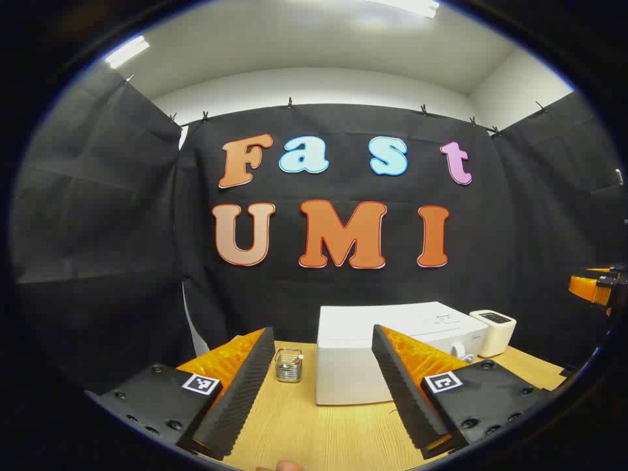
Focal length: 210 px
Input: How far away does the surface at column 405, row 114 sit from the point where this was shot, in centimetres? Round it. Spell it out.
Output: Ninety-one centimetres.
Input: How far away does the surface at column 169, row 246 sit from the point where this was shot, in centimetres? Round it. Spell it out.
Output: Eighty-four centimetres.
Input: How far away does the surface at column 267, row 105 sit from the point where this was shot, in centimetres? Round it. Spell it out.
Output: Ninety-eight centimetres.
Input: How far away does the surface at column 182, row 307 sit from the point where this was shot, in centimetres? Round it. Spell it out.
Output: Eighty-seven centimetres.
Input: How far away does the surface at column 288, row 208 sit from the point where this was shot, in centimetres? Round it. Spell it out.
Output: Ninety centimetres.
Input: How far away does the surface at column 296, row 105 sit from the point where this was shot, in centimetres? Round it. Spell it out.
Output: Ninety-six centimetres.
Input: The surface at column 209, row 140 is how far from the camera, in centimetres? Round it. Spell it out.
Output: Ninety-six centimetres.
